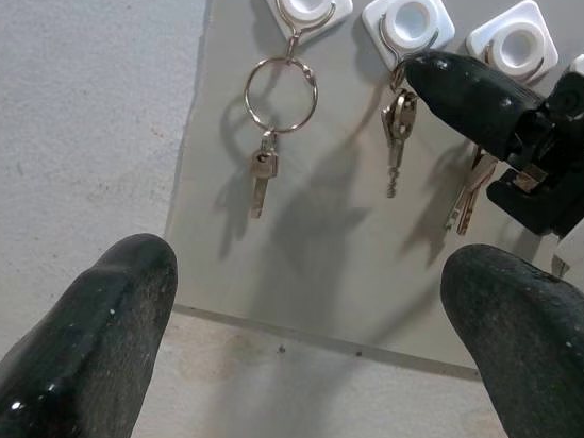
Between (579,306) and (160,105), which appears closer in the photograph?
(579,306)

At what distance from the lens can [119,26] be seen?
24.2 centimetres

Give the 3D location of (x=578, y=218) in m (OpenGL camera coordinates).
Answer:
(0.110, 0.000, -0.169)

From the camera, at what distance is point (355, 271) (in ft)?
0.929

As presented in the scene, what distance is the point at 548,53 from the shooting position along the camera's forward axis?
9.75 inches

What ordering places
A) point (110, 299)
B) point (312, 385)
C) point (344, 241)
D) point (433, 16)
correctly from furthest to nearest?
point (312, 385), point (344, 241), point (433, 16), point (110, 299)

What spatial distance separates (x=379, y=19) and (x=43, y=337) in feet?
0.777

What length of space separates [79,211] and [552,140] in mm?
255

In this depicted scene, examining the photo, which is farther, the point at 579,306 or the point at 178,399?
the point at 178,399

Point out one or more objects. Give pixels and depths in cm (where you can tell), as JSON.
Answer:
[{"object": "ring", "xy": [273, 102]}, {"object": "key", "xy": [395, 138], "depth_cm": 25.9}]

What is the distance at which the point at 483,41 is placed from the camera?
24.5cm

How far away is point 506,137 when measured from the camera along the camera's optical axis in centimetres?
17.9

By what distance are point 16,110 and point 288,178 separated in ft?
0.544

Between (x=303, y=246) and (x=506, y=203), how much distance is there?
0.125 m

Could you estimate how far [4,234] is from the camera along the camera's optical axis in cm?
26.9

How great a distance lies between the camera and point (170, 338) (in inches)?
11.56

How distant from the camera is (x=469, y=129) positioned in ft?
0.630

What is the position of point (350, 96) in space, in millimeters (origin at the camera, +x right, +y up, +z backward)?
(34, 71, -253)
